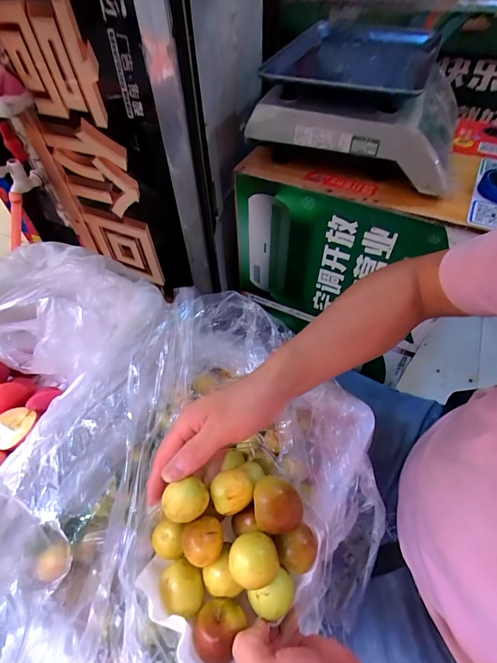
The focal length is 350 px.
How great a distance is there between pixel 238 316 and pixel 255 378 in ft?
0.582

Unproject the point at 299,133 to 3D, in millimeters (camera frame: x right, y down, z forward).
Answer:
(79, -307, 538)

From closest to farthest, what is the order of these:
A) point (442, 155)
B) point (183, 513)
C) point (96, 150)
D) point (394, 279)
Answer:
point (183, 513), point (394, 279), point (442, 155), point (96, 150)

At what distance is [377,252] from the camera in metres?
0.593

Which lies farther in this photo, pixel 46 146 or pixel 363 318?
pixel 46 146

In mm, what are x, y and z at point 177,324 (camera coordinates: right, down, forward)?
(-86, -9, 419)

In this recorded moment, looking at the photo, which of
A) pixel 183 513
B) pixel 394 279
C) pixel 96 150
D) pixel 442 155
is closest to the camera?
pixel 183 513

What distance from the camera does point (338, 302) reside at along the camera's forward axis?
0.389m

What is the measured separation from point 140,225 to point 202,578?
69.4cm

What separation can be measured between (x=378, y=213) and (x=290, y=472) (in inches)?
16.00

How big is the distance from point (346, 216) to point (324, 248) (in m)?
0.078

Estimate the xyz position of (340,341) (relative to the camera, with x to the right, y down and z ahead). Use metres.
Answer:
(0.100, 0.011, 0.375)

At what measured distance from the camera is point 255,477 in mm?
331

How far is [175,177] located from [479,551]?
0.716 m

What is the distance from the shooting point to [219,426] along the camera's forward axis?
29.0 centimetres

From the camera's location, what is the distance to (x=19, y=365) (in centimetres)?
47.2

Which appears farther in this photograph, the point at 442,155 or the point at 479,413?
the point at 442,155

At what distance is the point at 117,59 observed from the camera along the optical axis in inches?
21.12

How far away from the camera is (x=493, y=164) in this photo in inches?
23.99

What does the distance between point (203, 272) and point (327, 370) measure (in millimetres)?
460

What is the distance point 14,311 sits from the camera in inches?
20.41

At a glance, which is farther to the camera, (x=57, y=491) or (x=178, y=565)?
(x=57, y=491)

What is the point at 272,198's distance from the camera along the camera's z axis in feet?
2.056
